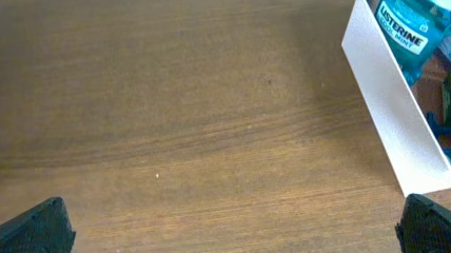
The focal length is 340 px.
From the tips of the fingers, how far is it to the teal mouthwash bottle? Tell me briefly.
Looks like 26.5 centimetres.
